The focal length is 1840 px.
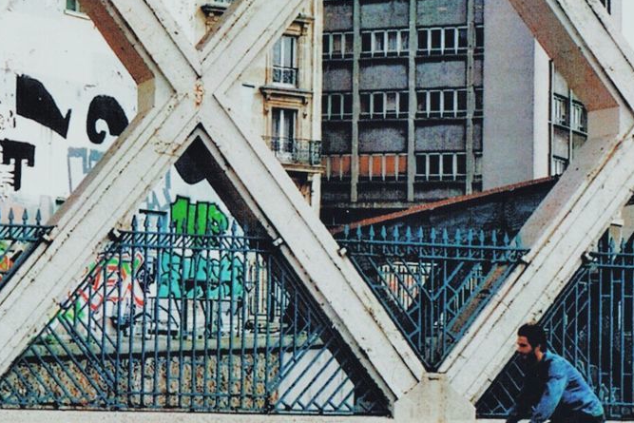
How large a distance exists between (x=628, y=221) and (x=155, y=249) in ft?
43.9

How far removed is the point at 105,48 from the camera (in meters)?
47.8

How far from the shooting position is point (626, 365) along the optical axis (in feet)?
56.0

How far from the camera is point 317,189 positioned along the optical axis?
7244 cm

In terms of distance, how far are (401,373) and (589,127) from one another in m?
3.48

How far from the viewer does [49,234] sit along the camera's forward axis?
1551 cm

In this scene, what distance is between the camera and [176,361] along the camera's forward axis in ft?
53.2

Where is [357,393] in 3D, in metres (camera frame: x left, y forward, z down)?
(-0.37, 16.45, 1.62)

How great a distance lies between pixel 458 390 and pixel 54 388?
3.56m

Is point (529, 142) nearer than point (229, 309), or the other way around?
point (229, 309)

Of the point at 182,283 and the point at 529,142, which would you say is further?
the point at 529,142

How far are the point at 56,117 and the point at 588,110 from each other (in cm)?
2996

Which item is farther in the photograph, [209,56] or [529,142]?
[529,142]

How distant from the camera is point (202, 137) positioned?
53.1 ft

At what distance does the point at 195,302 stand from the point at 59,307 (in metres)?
1.15

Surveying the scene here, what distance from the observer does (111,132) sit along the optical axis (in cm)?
4736

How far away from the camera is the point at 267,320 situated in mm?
16060

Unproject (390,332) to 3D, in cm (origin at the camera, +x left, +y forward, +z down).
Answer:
(-65, 1627, 107)

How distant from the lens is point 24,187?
45.3 m

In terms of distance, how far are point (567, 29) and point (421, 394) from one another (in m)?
3.67

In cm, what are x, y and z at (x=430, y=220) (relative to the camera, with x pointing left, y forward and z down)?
(-160, 2599, 12)
